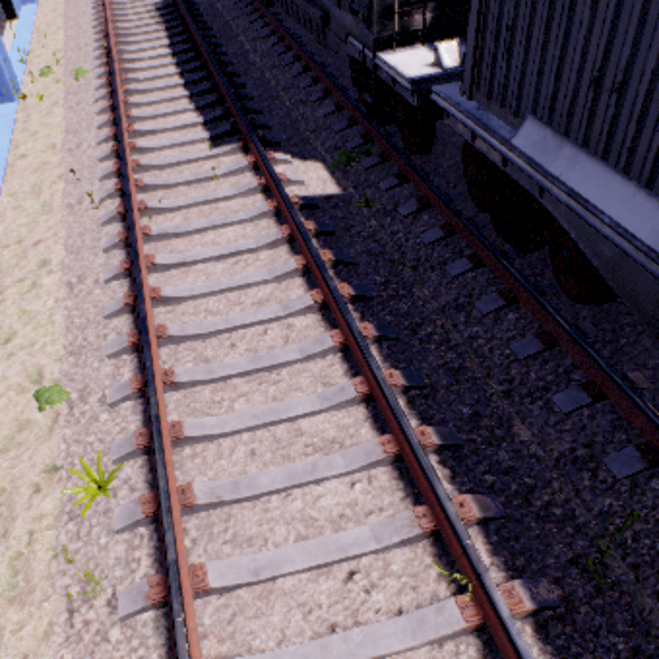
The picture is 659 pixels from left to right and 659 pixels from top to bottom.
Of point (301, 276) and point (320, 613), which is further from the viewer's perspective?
point (301, 276)

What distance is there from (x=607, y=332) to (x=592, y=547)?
98.2 inches

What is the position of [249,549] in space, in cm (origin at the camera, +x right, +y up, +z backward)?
(-64, -174, -470)

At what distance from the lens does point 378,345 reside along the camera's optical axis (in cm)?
651

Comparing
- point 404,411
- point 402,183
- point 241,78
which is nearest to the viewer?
point 404,411

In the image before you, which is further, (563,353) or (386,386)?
(563,353)

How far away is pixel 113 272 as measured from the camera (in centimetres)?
774

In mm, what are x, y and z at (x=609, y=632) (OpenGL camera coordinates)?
(1878, -2065, -4176)

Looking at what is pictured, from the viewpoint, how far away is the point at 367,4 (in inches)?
341

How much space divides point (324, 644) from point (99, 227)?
6897 mm

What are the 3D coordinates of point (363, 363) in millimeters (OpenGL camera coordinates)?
(307, -356, -6086)

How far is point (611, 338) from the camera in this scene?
6.41 metres

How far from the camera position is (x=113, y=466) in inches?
214

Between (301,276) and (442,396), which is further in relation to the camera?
(301,276)

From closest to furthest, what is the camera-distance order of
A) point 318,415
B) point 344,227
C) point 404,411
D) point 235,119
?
point 404,411, point 318,415, point 344,227, point 235,119

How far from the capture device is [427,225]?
8.38 meters

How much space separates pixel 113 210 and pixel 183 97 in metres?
4.67

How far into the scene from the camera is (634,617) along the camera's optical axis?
4304 millimetres

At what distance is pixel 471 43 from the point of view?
7104mm

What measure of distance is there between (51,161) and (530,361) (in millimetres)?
9066

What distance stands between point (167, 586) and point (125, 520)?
80 cm

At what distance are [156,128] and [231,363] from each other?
6.77 m

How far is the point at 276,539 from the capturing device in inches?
187
